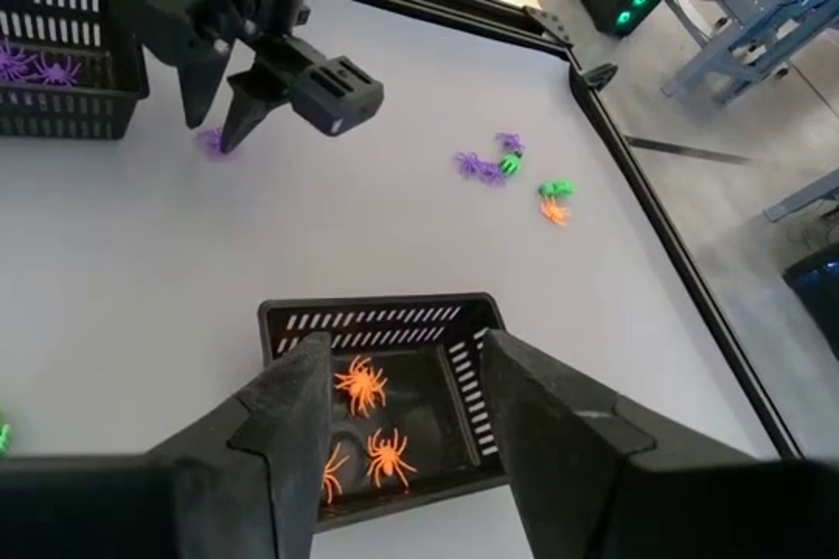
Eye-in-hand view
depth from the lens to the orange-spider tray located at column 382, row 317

approximately 297 millimetres

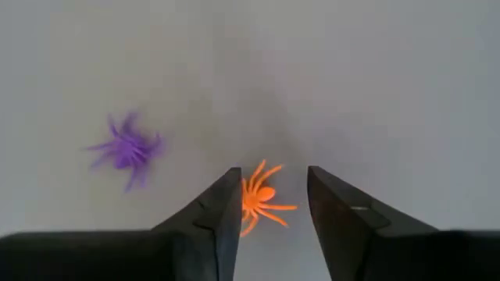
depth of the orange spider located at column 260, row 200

approximately 115 millimetres

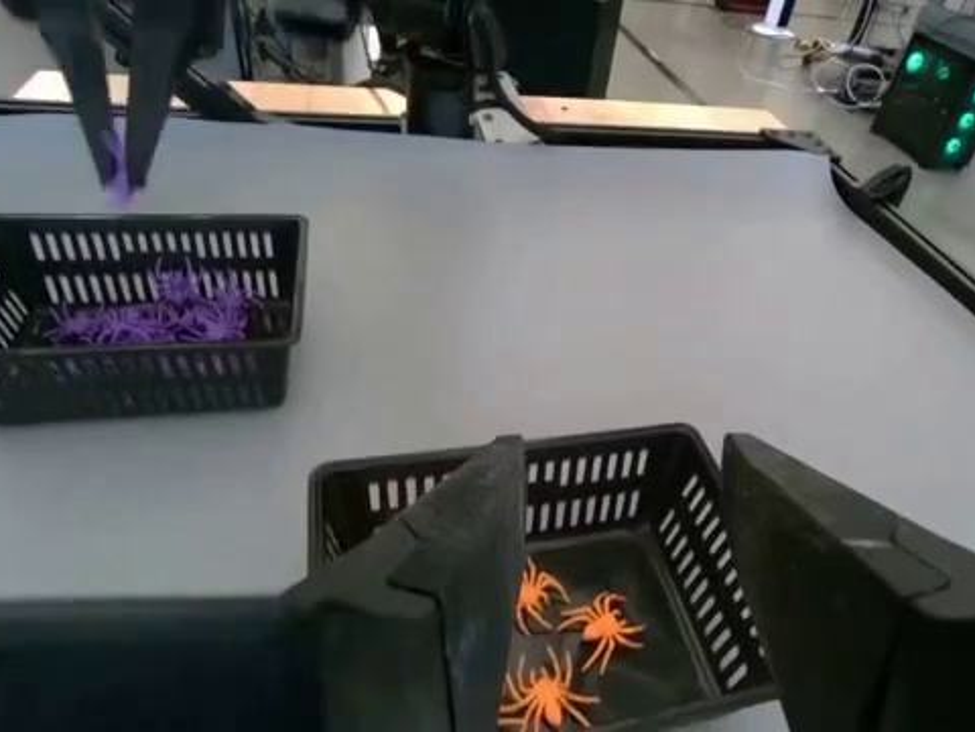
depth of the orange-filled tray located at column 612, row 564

approximately 279 millimetres

